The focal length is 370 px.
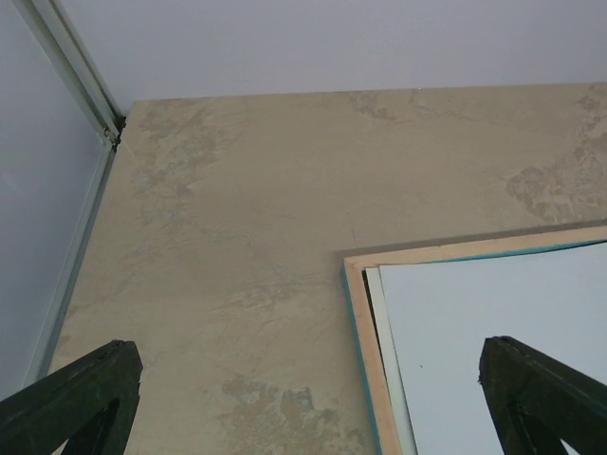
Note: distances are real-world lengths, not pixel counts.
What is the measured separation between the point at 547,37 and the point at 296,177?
1.136ft

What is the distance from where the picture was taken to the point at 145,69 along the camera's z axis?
457 millimetres

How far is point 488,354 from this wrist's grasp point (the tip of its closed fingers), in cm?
4.5

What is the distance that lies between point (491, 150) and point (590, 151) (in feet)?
0.379

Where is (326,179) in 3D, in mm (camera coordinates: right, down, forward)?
(24, -55, 414)

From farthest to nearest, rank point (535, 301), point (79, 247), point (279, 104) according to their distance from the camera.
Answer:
point (279, 104) → point (79, 247) → point (535, 301)

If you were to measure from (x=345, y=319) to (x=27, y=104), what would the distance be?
374 millimetres

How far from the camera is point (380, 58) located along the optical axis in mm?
456

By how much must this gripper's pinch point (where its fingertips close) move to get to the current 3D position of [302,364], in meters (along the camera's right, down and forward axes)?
(-0.004, 0.080, 0.214)

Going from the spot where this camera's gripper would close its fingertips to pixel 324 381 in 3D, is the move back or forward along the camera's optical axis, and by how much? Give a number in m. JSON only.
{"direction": "forward", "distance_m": 0.206}

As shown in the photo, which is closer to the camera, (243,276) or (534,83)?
(243,276)

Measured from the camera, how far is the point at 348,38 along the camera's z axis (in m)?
0.431

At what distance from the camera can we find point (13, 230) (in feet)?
1.104

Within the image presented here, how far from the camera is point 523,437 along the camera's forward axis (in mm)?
78

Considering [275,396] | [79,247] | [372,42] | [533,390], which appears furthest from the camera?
[372,42]

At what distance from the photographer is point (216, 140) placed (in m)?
0.451

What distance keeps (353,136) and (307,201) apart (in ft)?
0.364

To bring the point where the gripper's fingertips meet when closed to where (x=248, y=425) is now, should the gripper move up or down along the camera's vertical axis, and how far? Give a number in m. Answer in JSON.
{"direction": "down", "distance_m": 0.119}

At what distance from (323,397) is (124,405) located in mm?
235

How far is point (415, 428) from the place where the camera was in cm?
28.2

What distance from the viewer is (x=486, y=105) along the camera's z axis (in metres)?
0.474

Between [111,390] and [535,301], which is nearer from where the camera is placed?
[111,390]

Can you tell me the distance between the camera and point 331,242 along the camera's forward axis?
0.371 meters

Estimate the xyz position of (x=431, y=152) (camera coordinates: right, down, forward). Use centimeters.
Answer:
(14.8, -9.0, 43.3)

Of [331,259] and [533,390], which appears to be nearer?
[533,390]

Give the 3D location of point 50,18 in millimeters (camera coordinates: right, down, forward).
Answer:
(-264, -218, 381)

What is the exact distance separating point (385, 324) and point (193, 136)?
31.5 centimetres
